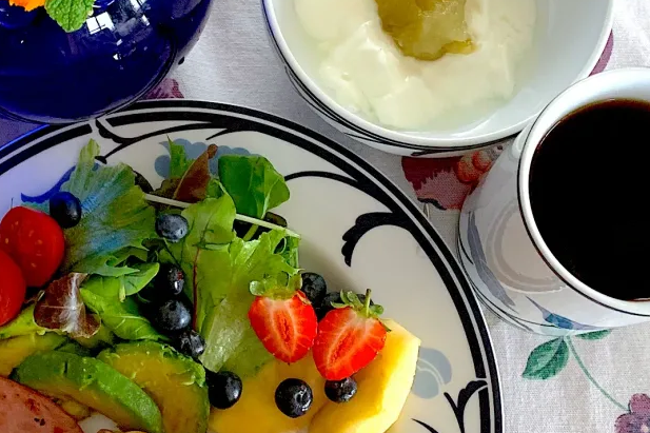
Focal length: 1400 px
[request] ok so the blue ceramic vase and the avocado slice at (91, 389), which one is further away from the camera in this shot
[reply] the avocado slice
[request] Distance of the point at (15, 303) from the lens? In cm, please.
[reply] around 56.3 centimeters
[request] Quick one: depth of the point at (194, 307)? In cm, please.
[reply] around 58.0 centimeters
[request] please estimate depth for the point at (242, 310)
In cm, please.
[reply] around 57.7 centimeters
